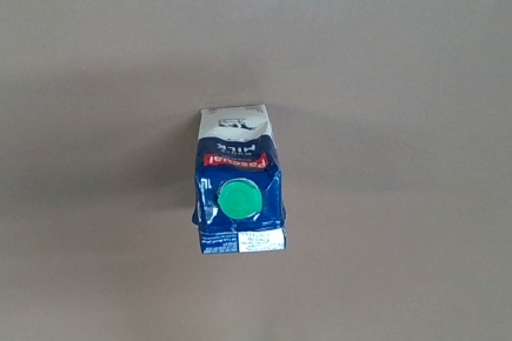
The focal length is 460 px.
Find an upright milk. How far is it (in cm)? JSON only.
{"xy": [239, 196], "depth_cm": 36.6}
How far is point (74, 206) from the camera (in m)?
0.597
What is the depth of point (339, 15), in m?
0.495
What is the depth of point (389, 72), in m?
0.517
